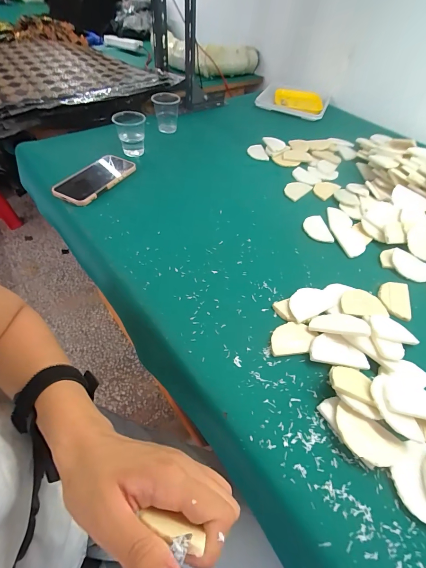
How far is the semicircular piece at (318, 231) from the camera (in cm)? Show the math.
Endpoints: (310, 216), (327, 243)
True span ≈ 5.8 cm
Span in pixels = √((327 − 310)² + (243 − 216)²) = 32 px
Focal length ≈ 280 px
Distance from the camera = focal length × true span / span in pixels = 280 × 5.8 / 32 = 50.8 cm
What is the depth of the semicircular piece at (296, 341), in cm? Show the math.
Endpoints: (271, 336), (316, 336)
True span ≈ 5.8 cm
Span in pixels = 316 − 271 = 45 px
Distance from the camera = focal length × true span / span in pixels = 280 × 5.8 / 45 = 36.1 cm
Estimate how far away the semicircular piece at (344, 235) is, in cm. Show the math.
Endpoints: (328, 207), (360, 255)
True span ≈ 10.8 cm
Span in pixels = √((360 − 328)² + (255 − 207)²) = 58 px
Distance from the camera = focal length × true span / span in pixels = 280 × 10.8 / 58 = 52.1 cm
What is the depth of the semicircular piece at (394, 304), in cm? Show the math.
Endpoints: (403, 283), (403, 320)
True span ≈ 5.6 cm
Span in pixels = 320 − 283 = 37 px
Distance from the camera = focal length × true span / span in pixels = 280 × 5.6 / 37 = 42.4 cm
